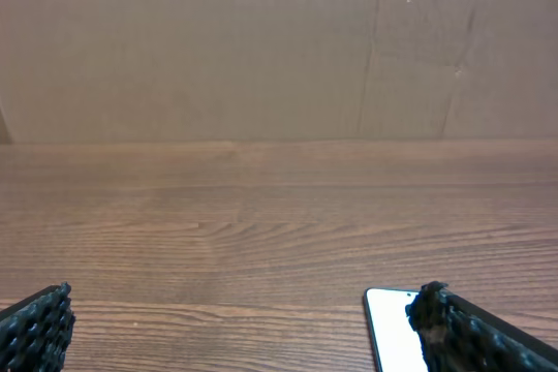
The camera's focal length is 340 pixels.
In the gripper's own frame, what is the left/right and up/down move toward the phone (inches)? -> 4.8 in to the right / 5.9 in down.
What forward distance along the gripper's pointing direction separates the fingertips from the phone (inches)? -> ~3.8 in.
